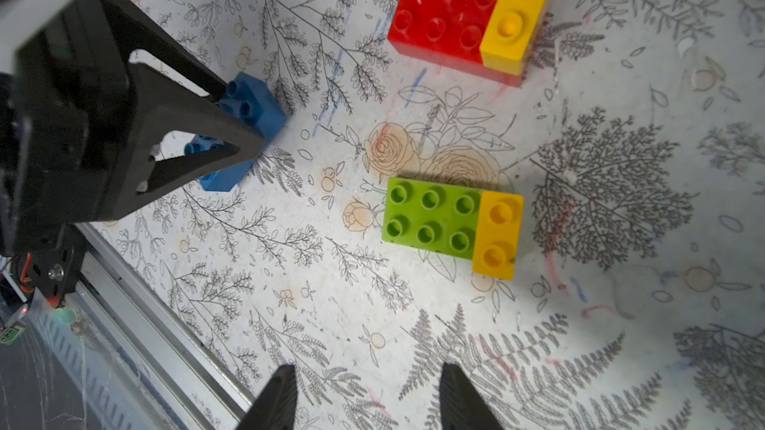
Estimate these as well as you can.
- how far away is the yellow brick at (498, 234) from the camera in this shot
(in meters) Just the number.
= 0.132
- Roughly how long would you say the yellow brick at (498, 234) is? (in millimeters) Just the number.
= 31
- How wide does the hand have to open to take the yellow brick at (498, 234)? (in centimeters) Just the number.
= 1.6
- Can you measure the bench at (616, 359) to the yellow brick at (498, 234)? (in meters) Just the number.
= 0.075
